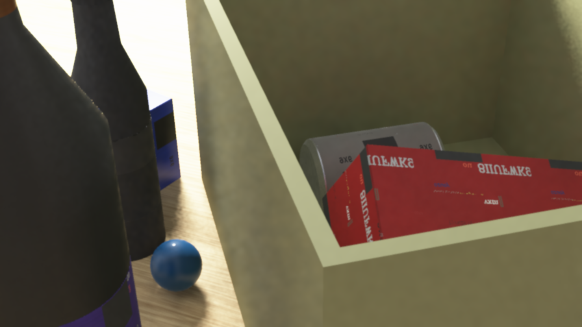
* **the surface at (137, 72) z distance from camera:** 59.5 cm
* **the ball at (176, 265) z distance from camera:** 59.7 cm
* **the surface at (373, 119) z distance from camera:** 75.2 cm
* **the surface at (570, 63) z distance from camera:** 64.4 cm
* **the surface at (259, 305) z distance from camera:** 49.4 cm
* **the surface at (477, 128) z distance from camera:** 78.9 cm
